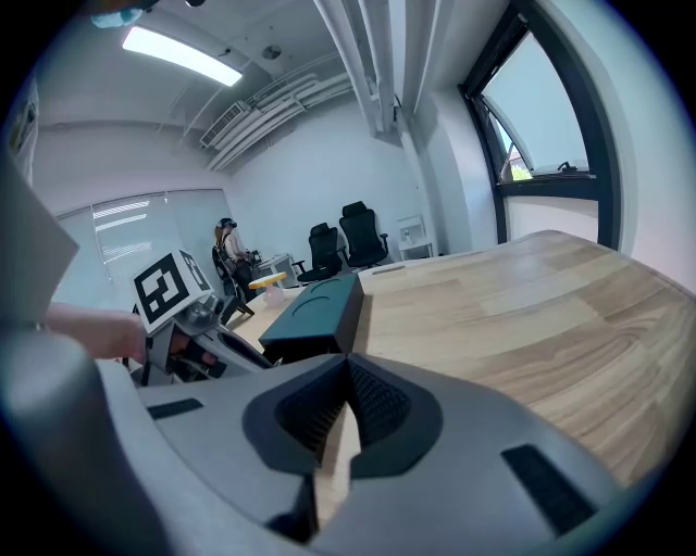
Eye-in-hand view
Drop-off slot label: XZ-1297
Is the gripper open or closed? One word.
Closed
Please give distance of the box at (x=314, y=310) from the surface at (x=297, y=228). Use feet.
Approximately 8.6 feet
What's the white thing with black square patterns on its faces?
It's a cube with fiducial markers on it.
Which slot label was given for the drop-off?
Slot XZ-1297
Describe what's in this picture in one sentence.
A fisheye view past a grey gripper with dark fingertips shows a wooden table with a dark green box on it, a hand-held device with a marker cube at left, and a white room with a seated person, office chairs and a window behind.
What's the z-distance of the box at (x=314, y=310) from the camera in feet?
Approximately 1.0 feet
How far into the scene is the surface at (x=491, y=327), counting from the camera in feet?
Approximately 0.7 feet
